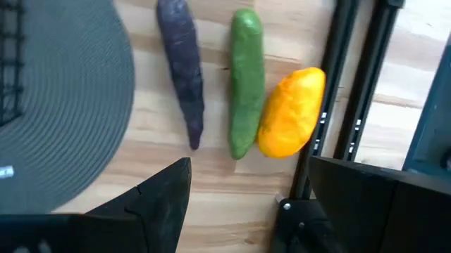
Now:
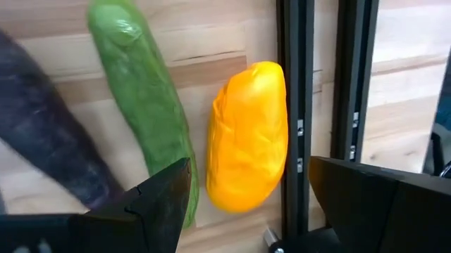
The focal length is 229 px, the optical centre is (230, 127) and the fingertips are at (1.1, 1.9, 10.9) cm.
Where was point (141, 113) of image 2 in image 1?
[244, 73]
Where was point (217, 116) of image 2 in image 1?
[282, 89]
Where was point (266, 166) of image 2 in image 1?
[303, 127]
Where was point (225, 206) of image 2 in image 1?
[269, 149]
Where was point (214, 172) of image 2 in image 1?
[271, 122]
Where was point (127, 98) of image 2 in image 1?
[239, 62]
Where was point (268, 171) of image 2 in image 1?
[303, 130]
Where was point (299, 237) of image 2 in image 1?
[302, 200]
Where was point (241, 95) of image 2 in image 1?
[300, 81]
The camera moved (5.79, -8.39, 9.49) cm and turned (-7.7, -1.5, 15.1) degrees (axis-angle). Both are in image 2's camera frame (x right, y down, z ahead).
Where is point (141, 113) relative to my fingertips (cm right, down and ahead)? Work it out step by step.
Match in image 1: (244, 73)
Lens distortion: small
With the camera's turn undone = (244, 73) rotated by (7.7, 1.5, -15.1) degrees = (231, 37)
Disparity in x = 231 - 141 = 90 px
Pixels from centre = 231 - 230 = 1 px
Depth = (focal length · move right - pixels from centre · move ahead) / disparity = (229 · 5.79 - 1 · 9.49) / 90 = (1325.91 - 9.49) / 90 = 1316.42 / 90 = 14.6 cm
Right of the camera = (x - centre x) · depth / focal length = (141 - 230) · 14.6 / 229 = -5.7 cm
Down from the camera = (y - centre y) · depth / focal length = (113 - 127) · 14.6 / 229 = -0.9 cm
From the fingertips = (right, down, depth) - fingertips = (-5.7, -0.9, 14.6) - (1.1, 1.9, 10.9) = (-6.8, -2.8, 3.7) cm
Is that point where the fingertips would close? no
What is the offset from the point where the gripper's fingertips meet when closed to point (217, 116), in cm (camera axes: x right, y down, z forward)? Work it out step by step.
Match in image 1: (282, 89)
Lens distortion: small
With the camera's turn undone = (282, 89) rotated by (7.7, 1.5, -15.1) degrees = (274, 43)
Disparity in y = 43 - 116 = -73 px
Pixels from centre = 43 - 127 = -84 px
Depth = (focal length · move down - pixels from centre · move ahead) / disparity = (229 · (-8.39) - (-84) · 9.49) / (-73) = (-1921.31 - (-797.16)) / (-73) = -1124.15 / (-73) = 15.4 cm
Right of the camera = (x - centre x) · depth / focal length = (217 - 230) · 15.4 / 229 = -0.9 cm
Down from the camera = (y - centre y) · depth / focal length = (116 - 127) · 15.4 / 229 = -0.7 cm
From the fingertips = (right, down, depth) - fingertips = (-0.9, -0.7, 15.4) - (1.1, 1.9, 10.9) = (-2.0, -2.6, 4.5) cm
Is that point where the fingertips would close? no
